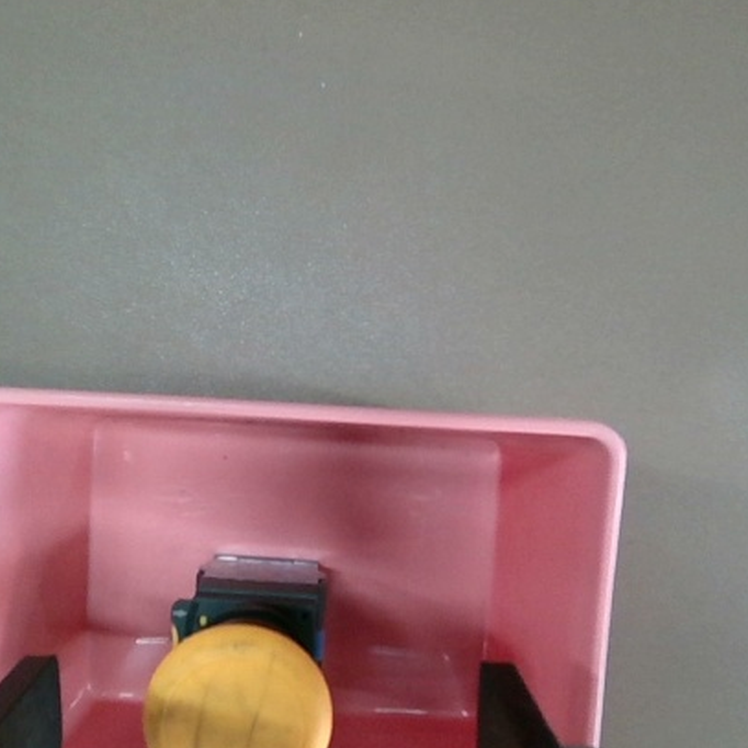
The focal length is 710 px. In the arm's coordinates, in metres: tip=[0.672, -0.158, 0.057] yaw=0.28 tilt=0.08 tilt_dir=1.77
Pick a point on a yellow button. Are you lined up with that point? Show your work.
Yellow button: pixel (238, 719)
Going straight down, the gripper lands at: (275, 678)
Gap right in the picture ≈ -0.007 m
Gap up in the picture ≈ 0.000 m
Picture right, in the arm's axes = (cos(yaw), sin(yaw)) = (cos(0.28), sin(0.28)) = (0.961, 0.276)
Picture up, in the arm's axes = (-sin(yaw), cos(yaw)) = (-0.276, 0.961)
Move = gap right * picture right + gap up * picture up = -0.007 * (0.961, 0.276) + 0.000 * (-0.276, 0.961) = (-0.007, -0.002) m
New position = tip + move = (0.672, -0.158) + (-0.007, -0.002) = (0.665, -0.160) m
Distance to move = sqrt((-0.007)^2 + (-0.002)^2) = 0.007 m
Lined up (within 0.02 m)? 0.007 < 0.02, so yes
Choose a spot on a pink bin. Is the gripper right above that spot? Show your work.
Pink bin: pixel (6, 528)
Going straight down, the gripper lands at: (275, 678)
Gap right in the picture ≈ -0.065 m
Gap up in the picture ≈ 0.034 m
Picture right, in the arm's axes = (cos(yaw), sin(yaw)) = (cos(0.28), sin(0.28)) = (0.961, 0.276)
Picture up, in the arm's axes = (-sin(yaw), cos(yaw)) = (-0.276, 0.961)
Move = gap right * picture right + gap up * picture up = -0.065 * (0.961, 0.276) + 0.034 * (-0.276, 0.961) = (-0.072, 0.015) m
New position = tip + move = (0.672, -0.158) + (-0.072, 0.015) = (0.600, -0.143) m
Distance to move = sqrt((-0.072)^2 + 0.015^2) = 0.074 m
Lined up (within 0.02 m)? 0.074 >= 0.02, so no
